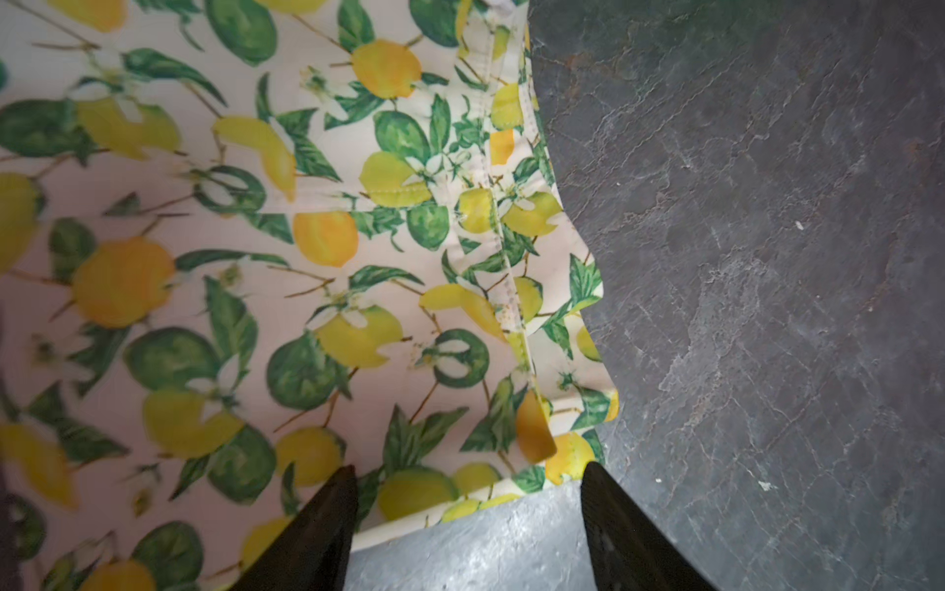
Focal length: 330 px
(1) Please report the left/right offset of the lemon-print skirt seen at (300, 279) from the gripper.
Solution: 5 centimeters to the left.
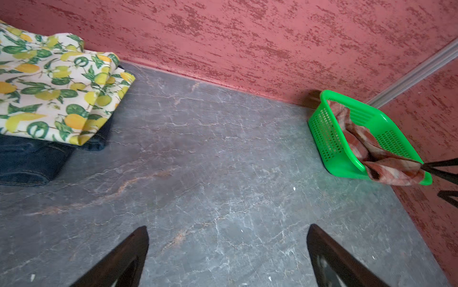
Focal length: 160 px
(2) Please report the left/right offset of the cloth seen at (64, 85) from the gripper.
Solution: 23 centimeters to the left.
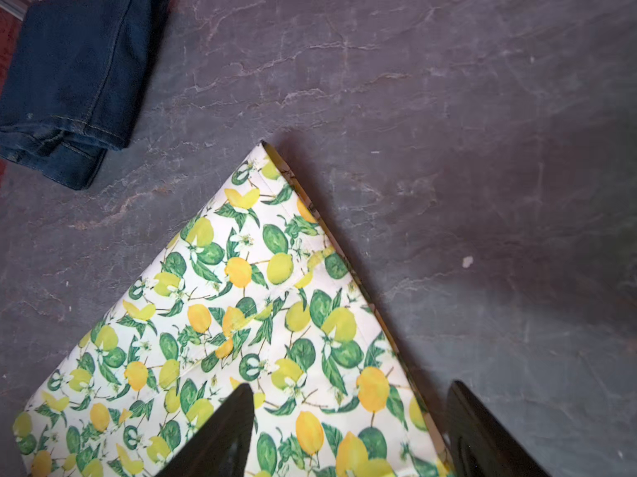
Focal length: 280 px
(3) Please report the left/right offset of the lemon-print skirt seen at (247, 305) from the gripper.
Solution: 8 centimeters to the left.
